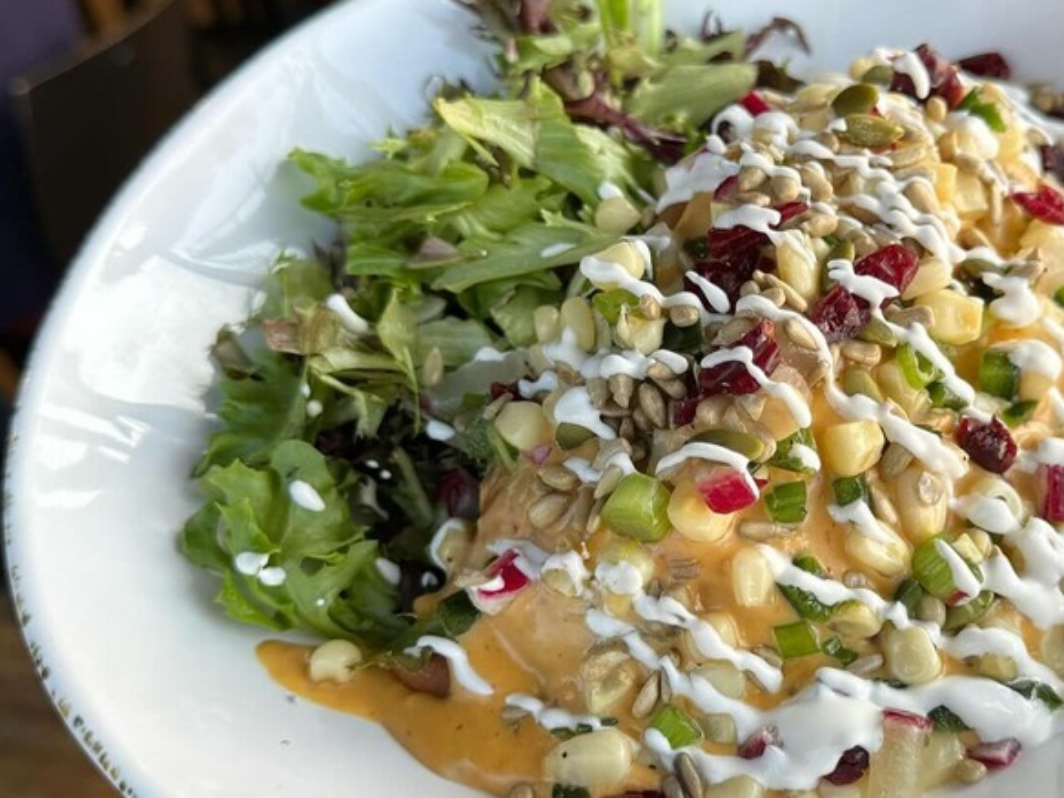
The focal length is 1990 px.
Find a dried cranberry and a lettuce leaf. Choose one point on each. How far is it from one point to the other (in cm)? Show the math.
Dried cranberry: pixel (738, 368), depth ≈ 31.6 cm
Lettuce leaf: pixel (294, 549), depth ≈ 34.3 cm
Offset across the image ≈ 8.2 cm
Depth offset = 34.3 − 31.6 = 2.7 cm
Distance = √(offset across the image² + depth offset²) = √(8.2² + 2.7²) = 8.6 cm
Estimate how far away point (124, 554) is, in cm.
33.8
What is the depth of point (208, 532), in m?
0.344
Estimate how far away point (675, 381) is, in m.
0.324
